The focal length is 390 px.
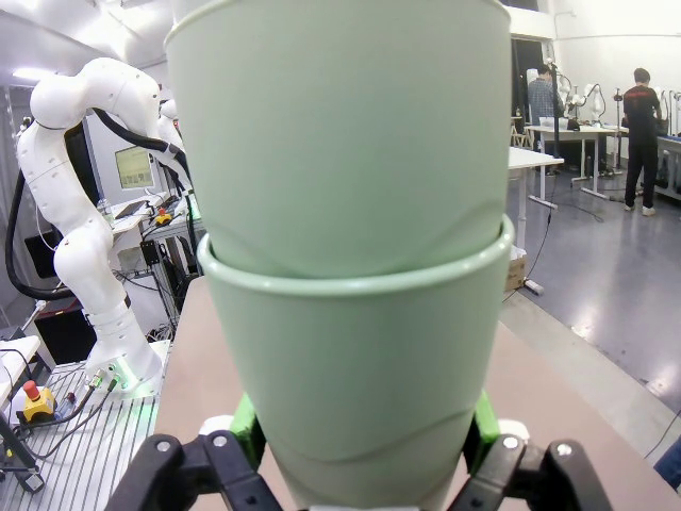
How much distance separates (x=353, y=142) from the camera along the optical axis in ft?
0.189

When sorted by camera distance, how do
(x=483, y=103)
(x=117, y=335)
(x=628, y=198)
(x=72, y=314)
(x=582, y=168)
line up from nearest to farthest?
(x=483, y=103) < (x=117, y=335) < (x=72, y=314) < (x=628, y=198) < (x=582, y=168)

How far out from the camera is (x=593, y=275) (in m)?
2.367

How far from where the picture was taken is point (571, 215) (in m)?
3.431

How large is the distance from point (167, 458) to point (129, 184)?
343.7 cm

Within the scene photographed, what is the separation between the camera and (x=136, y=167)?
279.2 cm

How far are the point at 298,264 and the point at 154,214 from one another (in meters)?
2.683

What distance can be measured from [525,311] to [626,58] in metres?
4.039

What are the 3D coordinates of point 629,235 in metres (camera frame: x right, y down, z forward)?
(2.655, -0.295, 2.825)

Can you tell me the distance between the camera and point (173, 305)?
2.414 metres

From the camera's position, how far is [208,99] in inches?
2.40

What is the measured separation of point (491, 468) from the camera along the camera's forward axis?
83 millimetres

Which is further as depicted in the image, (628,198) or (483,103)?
(628,198)

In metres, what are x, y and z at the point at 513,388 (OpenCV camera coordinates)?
(0.245, 0.171, 0.491)

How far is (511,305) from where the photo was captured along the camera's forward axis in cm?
225.6

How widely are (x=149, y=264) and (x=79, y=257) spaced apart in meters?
1.775

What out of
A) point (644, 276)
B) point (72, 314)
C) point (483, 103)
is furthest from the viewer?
point (644, 276)

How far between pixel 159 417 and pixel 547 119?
4.168 metres

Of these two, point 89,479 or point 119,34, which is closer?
point 89,479

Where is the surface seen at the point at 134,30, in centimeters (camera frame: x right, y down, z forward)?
(-243.1, -279.7, 344.0)

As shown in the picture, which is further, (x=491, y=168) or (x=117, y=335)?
(x=117, y=335)

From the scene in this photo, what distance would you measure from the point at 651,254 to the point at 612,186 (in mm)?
2145

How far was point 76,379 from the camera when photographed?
2.783ft
